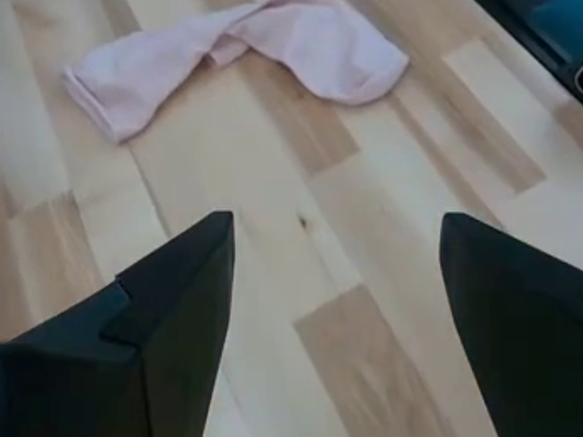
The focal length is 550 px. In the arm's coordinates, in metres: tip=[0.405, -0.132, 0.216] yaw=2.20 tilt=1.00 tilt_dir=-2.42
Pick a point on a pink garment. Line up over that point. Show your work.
Pink garment: at (289, 36)
Spot straight below the gripper: (372, 419)
Gap right in the image ≈ -0.037 m
Gap up in the image ≈ 0.251 m
Image right, in the arm's axes = (cos(yaw), sin(yaw)) = (cos(2.20), sin(2.20)) = (-0.589, 0.808)
Image up, in the arm's axes = (-sin(yaw), cos(yaw)) = (-0.808, -0.589)
Move = gap right · image right + gap up · image up = -0.037 · (-0.589, 0.808) + 0.251 · (-0.808, -0.589) = (-0.181, -0.178) m
Target = tip + move = (0.405, -0.132) + (-0.181, -0.178) = (0.224, -0.310) m
Distance to move = √((-0.181)² + (-0.178)²) = 0.254 m
Lined up before the move (within 0.02 m)? 0.254 ≥ 0.02, so no
